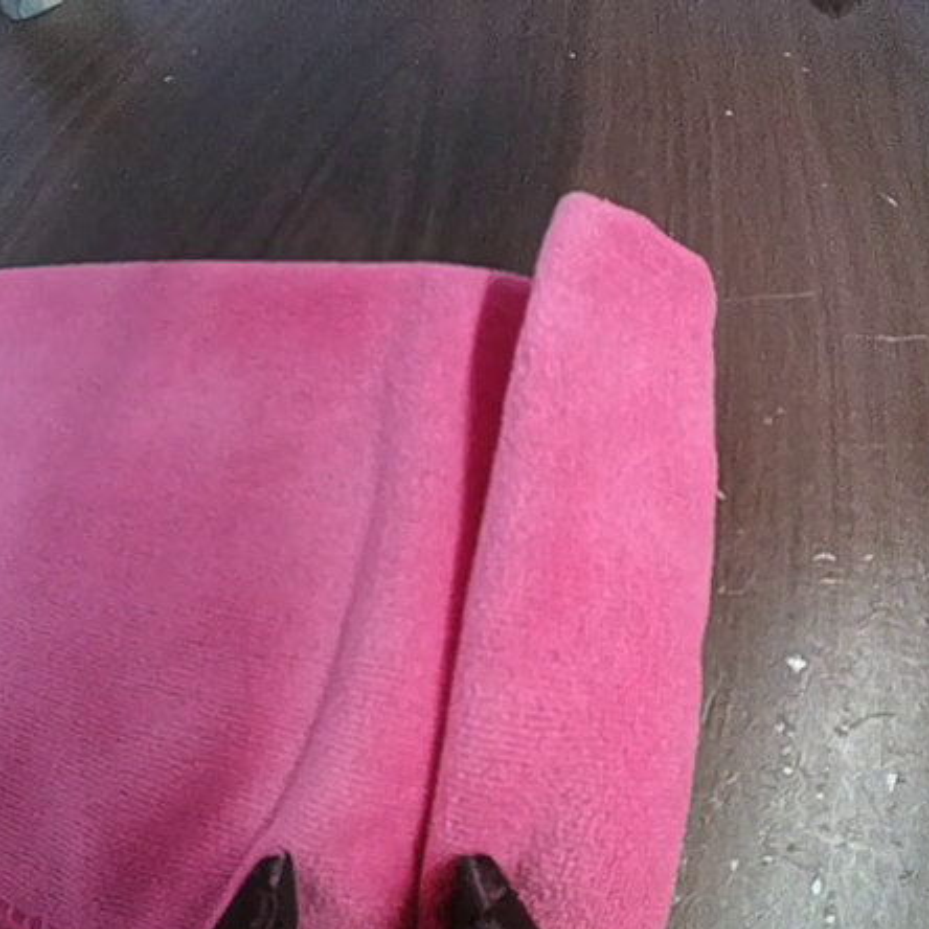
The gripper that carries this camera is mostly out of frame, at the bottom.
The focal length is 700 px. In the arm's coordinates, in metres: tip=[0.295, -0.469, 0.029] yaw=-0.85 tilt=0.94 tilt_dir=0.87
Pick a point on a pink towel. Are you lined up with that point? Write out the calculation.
Pink towel: at (134, 580)
Spot straight below the gripper: (376, 888)
Offset right in the picture ≈ -0.046 m
Offset up in the picture ≈ 0.054 m
Picture right, in the arm's axes = (cos(yaw), sin(yaw)) = (cos(-0.85), sin(-0.85)) = (0.660, -0.751)
Picture up, in the arm's axes = (-sin(yaw), cos(yaw)) = (0.751, 0.660)
Move = offset right · picture right + offset up · picture up = -0.046 · (0.660, -0.751) + 0.054 · (0.751, 0.660) = (0.010, 0.070) m
Target = tip + move = (0.295, -0.469) + (0.010, 0.070) = (0.305, -0.399) m
Length of the move = √(0.010² + 0.070²) = 0.071 m
Lined up (within 0.02 m)? 0.071 ≥ 0.02, so no
